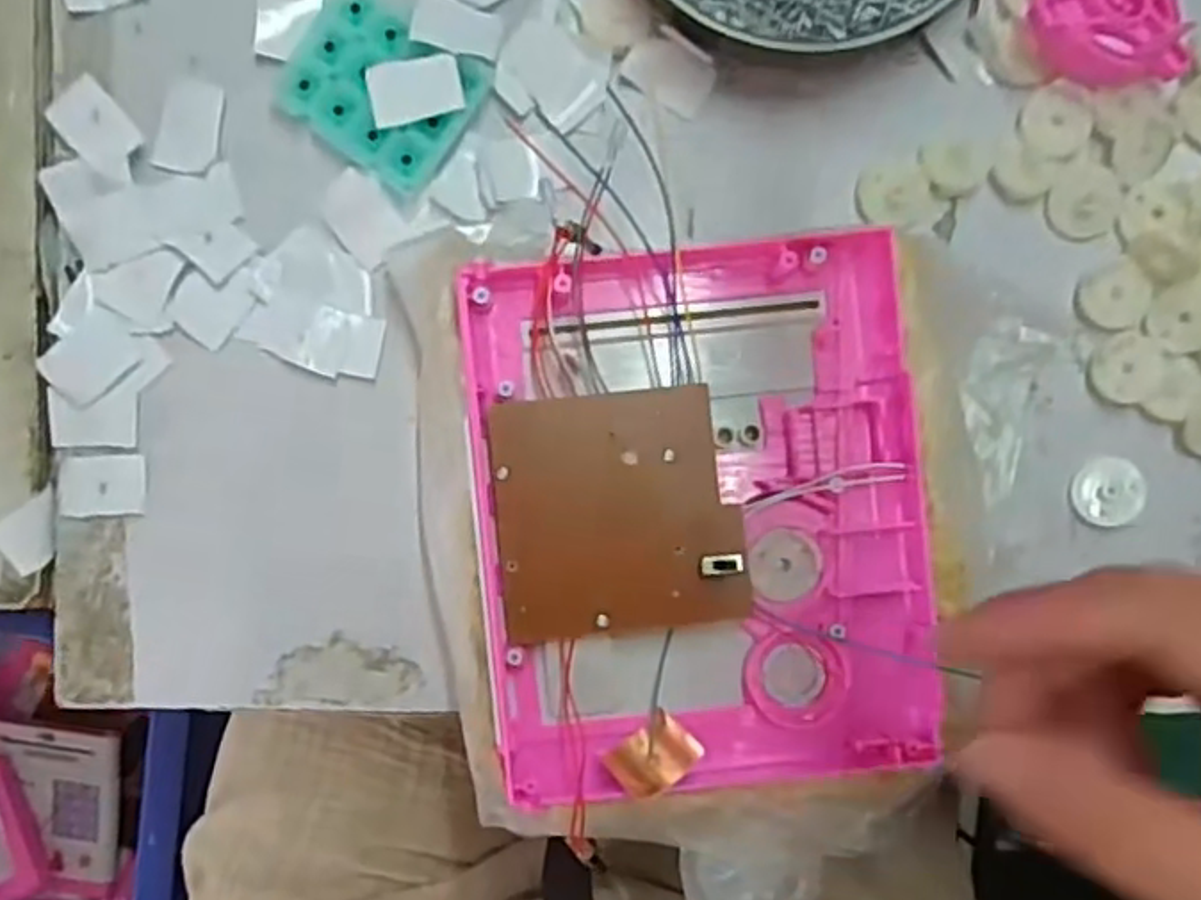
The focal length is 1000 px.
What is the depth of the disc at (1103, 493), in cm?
34.1
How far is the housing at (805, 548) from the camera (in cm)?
30.8
